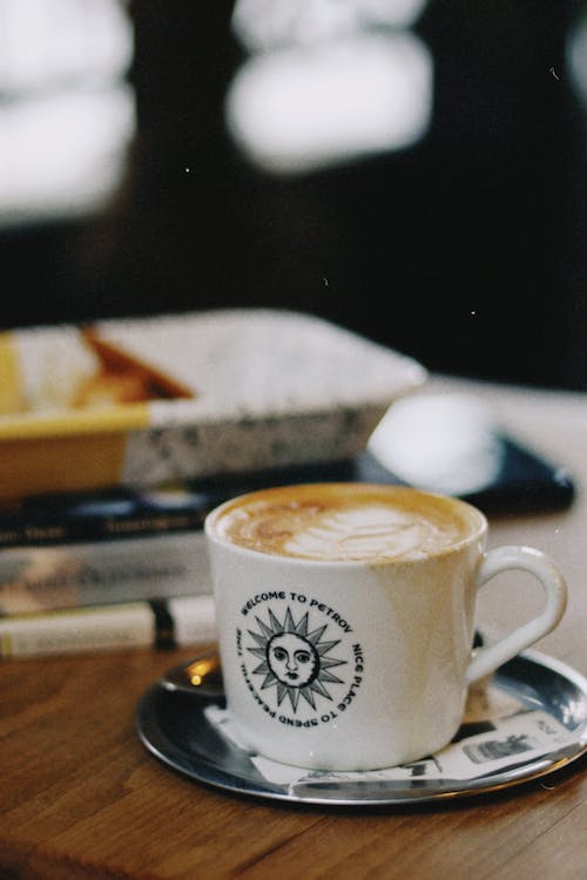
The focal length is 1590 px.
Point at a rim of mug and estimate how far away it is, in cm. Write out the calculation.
Location: (364, 562)
Edges: (204, 527), (486, 527)
Span in the image = 486 - 204 = 282 px
True span ≈ 8.9 cm
Depth = focal length × true span / span in the image = 1590 × 8.9 / 282 = 50.2 cm
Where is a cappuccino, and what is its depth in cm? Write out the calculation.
Location: (348, 523)
Edges: (216, 521), (484, 523)
Span in the image = √((484 - 216)² + (523 - 521)²) = 268 px
True span ≈ 8.7 cm
Depth = focal length × true span / span in the image = 1590 × 8.7 / 268 = 51.6 cm
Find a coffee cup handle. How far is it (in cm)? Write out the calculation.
Location: (531, 625)
Edges: (476, 681), (539, 550)
Span in the image = √((539 - 476)² + (681 - 550)²) = 145 px
True span ≈ 4.5 cm
Depth = focal length × true span / span in the image = 1590 × 4.5 / 145 = 49.3 cm
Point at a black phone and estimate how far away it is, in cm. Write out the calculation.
Location: (463, 457)
Edges: (376, 428), (573, 494)
Span in the image = √((573 - 376)² + (494 - 428)²) = 208 px
True span ≈ 10.0 cm
Depth = focal length × true span / span in the image = 1590 × 10.0 / 208 = 76.4 cm
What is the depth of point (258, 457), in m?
0.678
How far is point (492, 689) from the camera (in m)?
0.531
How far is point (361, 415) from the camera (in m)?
0.686
